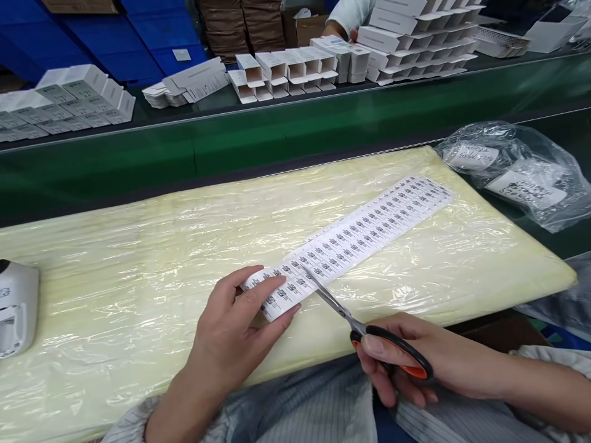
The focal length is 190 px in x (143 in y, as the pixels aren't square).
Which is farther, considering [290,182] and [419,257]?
[290,182]

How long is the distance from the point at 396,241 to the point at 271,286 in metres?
0.196

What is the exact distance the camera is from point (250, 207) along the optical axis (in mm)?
320

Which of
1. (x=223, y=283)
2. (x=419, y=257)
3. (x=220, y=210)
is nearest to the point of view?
(x=223, y=283)

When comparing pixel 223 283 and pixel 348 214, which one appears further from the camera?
pixel 348 214

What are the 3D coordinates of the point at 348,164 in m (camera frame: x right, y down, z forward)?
(0.102, -0.143, 0.358)

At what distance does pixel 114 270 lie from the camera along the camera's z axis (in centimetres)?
28.4

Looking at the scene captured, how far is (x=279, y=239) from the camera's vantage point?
0.947 feet

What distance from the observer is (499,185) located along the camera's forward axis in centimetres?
31.0

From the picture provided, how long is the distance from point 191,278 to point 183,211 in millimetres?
141

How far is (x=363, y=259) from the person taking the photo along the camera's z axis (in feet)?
0.836

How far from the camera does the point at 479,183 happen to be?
339 millimetres

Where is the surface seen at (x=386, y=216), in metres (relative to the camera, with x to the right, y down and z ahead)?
(0.141, -0.011, 0.292)

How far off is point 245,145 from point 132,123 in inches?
13.93

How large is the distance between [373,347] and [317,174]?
1.046 ft

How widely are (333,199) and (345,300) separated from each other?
0.640 feet

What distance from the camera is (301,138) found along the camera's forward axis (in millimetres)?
464

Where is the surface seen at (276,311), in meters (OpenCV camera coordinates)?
(-0.019, 0.118, 0.194)

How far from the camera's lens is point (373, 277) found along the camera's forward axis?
0.818ft

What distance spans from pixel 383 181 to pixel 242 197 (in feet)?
0.821

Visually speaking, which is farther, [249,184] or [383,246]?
[249,184]

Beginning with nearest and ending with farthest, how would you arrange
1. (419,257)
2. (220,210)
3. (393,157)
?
(419,257), (220,210), (393,157)

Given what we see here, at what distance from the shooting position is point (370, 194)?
319 mm
